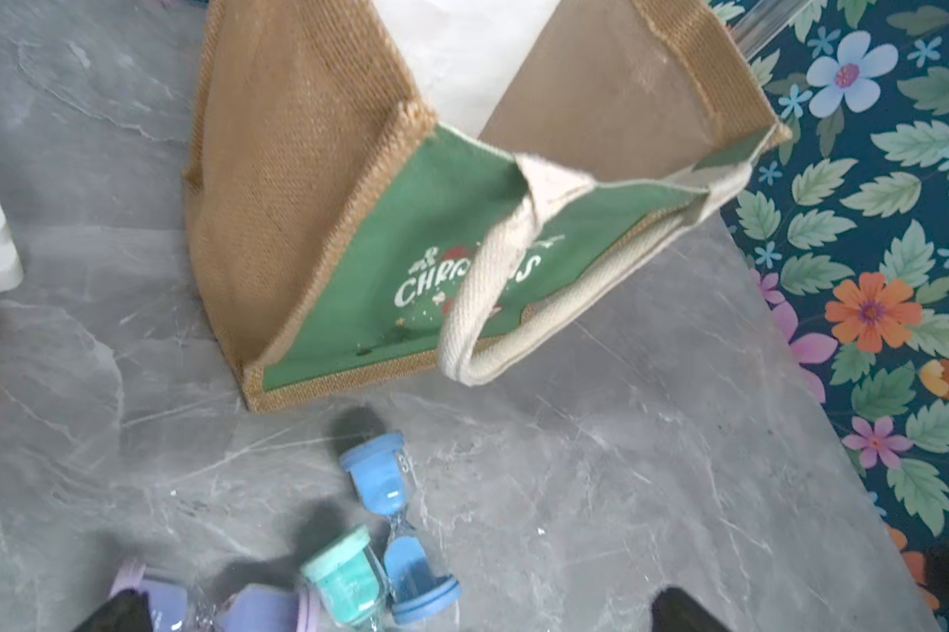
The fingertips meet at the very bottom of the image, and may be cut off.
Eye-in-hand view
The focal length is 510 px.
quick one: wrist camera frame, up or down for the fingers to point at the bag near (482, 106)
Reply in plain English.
In my own camera frame, to point at the bag near (482, 106) I have to go up.
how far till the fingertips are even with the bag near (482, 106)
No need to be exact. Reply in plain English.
Along where the gripper points, the separation between its tips and the bag near (482, 106) is 394mm.
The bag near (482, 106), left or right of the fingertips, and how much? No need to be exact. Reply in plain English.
Compared with the fingertips, the bag near (482, 106) sits off to the side by 60mm to the right.
